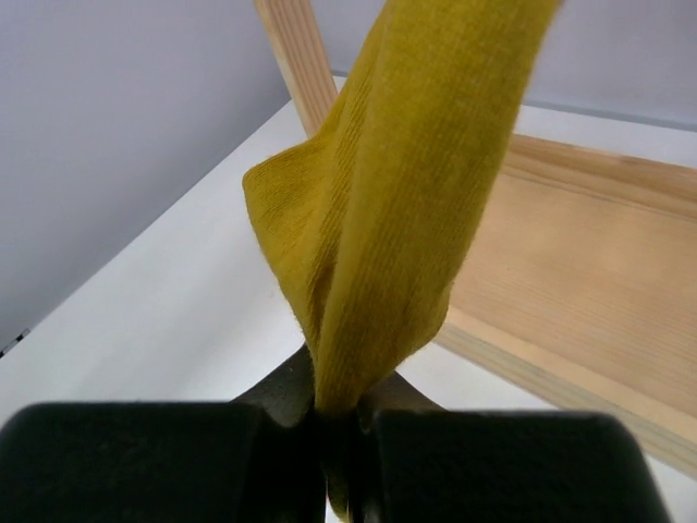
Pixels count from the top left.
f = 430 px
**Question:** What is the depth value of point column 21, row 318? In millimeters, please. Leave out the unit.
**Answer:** 602

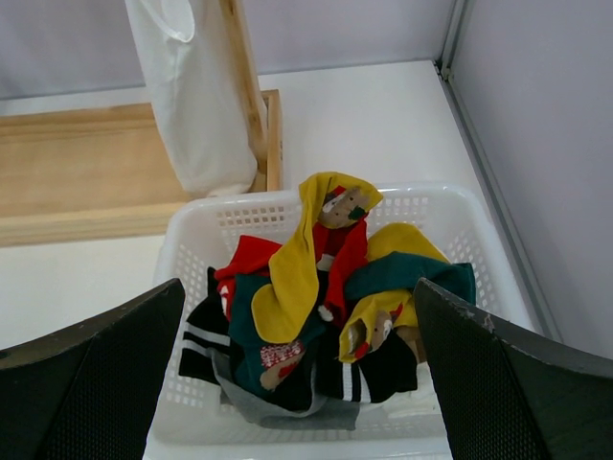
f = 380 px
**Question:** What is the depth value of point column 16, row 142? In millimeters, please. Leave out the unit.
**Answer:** 662

